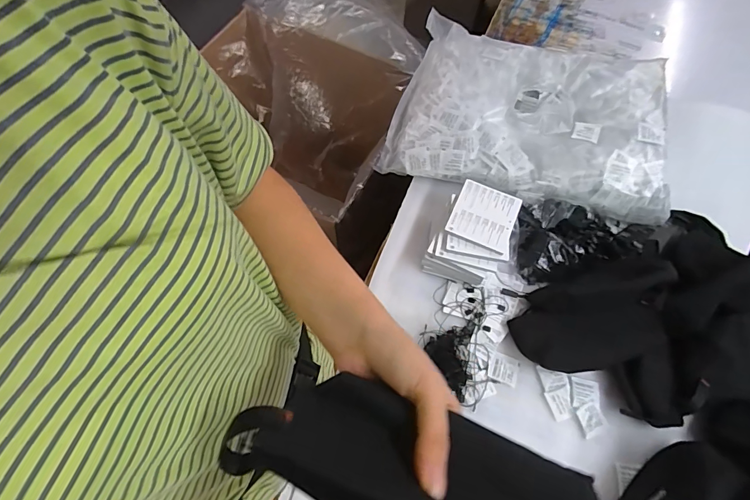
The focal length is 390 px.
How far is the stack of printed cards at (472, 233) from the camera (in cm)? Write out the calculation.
Edge pixels: (488, 187), (453, 281)
True size ≈ 15.4 cm
Apparent size = sqrt((488 - 453)^2 + (281 - 187)^2) = 100 px
Depth = focal length * true size / apparent size = 390 * 15.4 / 100 = 60.1 cm
